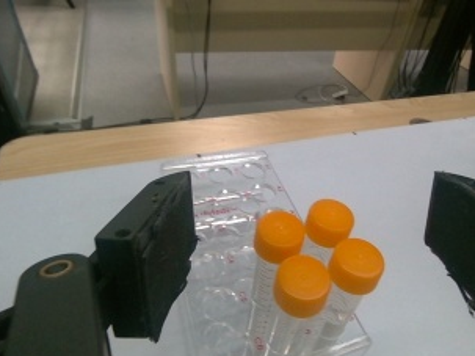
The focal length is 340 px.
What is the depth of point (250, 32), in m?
1.46
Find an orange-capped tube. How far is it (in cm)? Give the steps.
Location: (329, 218)
Opposite edges: (306, 219), (344, 238)
Size in the image = √((344 - 306)² + (238 - 219)²) = 42 px
Real size ≈ 1.8 cm
Depth = focal length × real size / size in the image = 340 × 1.8 / 42 = 14.6 cm
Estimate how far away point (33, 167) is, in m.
0.35
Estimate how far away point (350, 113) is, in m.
0.52
